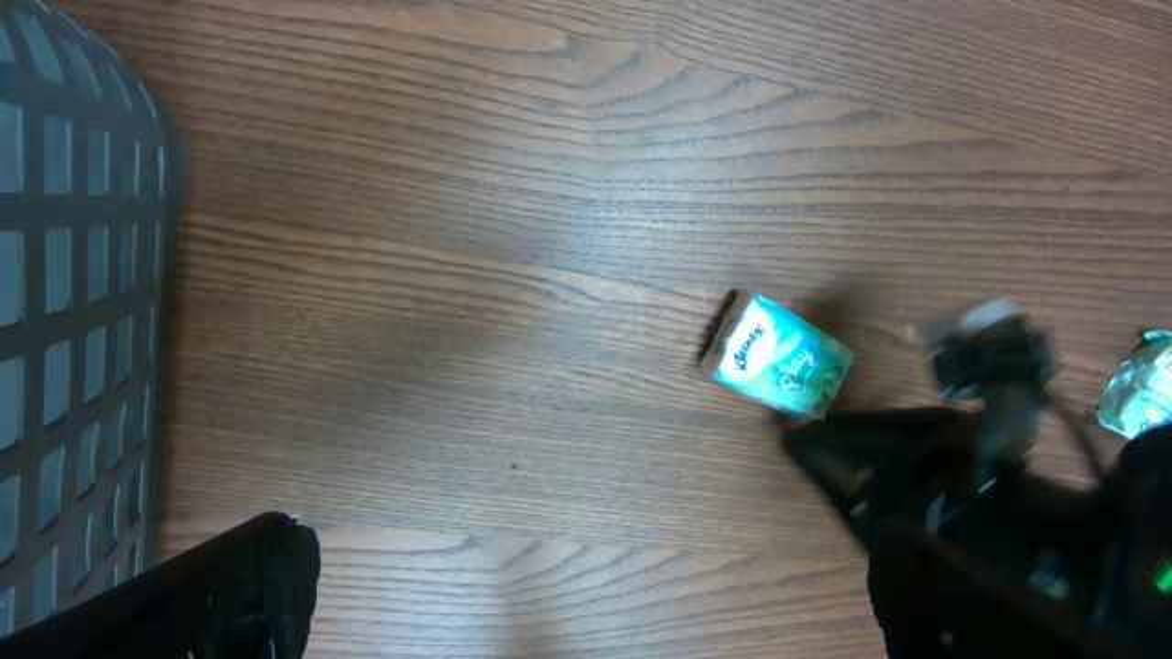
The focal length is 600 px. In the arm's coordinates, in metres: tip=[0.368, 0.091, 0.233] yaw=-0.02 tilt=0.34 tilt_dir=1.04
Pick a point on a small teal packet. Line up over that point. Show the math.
Small teal packet: at (771, 357)
Where the gripper would land: (512, 321)
Gap right in the image ≈ 0.140 m
Gap up in the image ≈ -0.018 m
Image right, in the arm's axes = (cos(yaw), sin(yaw)) = (cos(-0.02), sin(-0.02)) = (1.000, -0.020)
Image up, in the arm's axes = (-sin(yaw), cos(yaw)) = (0.020, 1.000)
Move = gap right × image right + gap up × image up = 0.140 × (1.000, -0.020) + (-0.018) × (0.020, 1.000) = (0.140, -0.021) m
Target = tip + move = (0.368, 0.091) + (0.140, -0.021) = (0.508, 0.070) m
Length of the move = √(0.140² + (-0.021)²) = 0.142 m
Lined up already (within 0.02 m)? 0.142 ≥ 0.02, so no
